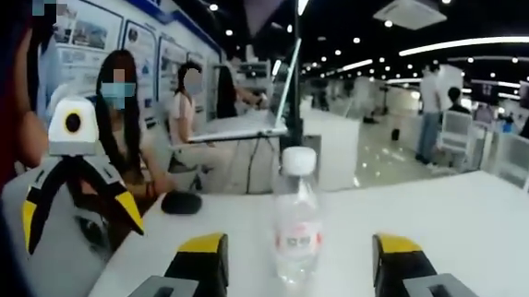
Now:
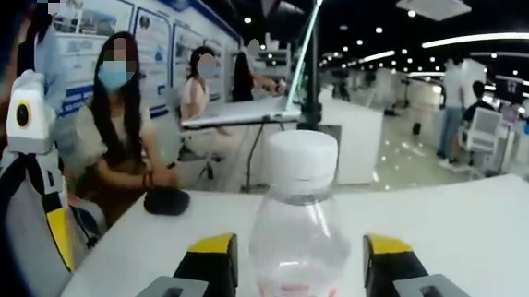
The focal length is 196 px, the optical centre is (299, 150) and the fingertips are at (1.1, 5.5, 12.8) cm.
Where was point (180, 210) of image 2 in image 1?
[194, 210]
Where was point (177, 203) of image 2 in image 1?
[191, 204]
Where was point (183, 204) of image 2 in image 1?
[196, 205]
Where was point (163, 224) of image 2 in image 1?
[182, 222]
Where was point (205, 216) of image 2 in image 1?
[216, 213]
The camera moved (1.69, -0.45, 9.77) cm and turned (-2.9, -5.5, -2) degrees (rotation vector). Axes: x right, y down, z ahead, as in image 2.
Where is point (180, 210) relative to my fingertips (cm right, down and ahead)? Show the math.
In image 1: (194, 210)
Lens distortion: too large to triangulate
Depth by eye ≈ 27.6 cm
Right of the camera ≈ -20.0 cm
Down from the camera ≈ 10.1 cm
From the fingertips = (right, down, depth) - fingertips = (-20.0, 10.1, 27.6) - (1.1, 5.5, 12.8) = (-21.1, 4.6, 14.8) cm
Would closing now pinch that exact spot? no
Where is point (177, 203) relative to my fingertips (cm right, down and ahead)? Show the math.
In image 1: (191, 204)
Lens distortion: too large to triangulate
Depth by eye ≈ 28.1 cm
Right of the camera ≈ -20.8 cm
Down from the camera ≈ 9.0 cm
From the fingertips = (right, down, depth) - fingertips = (-20.8, 9.0, 28.1) - (1.1, 5.5, 12.8) = (-21.9, 3.5, 15.3) cm
Would closing now pinch that exact spot? no
